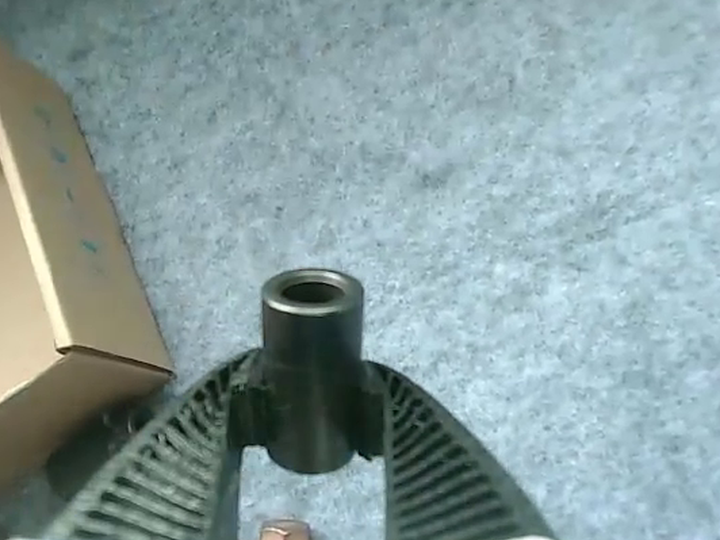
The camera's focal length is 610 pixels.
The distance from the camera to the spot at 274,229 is 8.4 inches.
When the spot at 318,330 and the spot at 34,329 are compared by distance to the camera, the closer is the spot at 318,330.
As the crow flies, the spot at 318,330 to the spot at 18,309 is 7.4 inches.
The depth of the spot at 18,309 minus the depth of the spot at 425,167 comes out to 1.5 inches.
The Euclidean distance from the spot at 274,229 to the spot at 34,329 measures 4.1 inches.
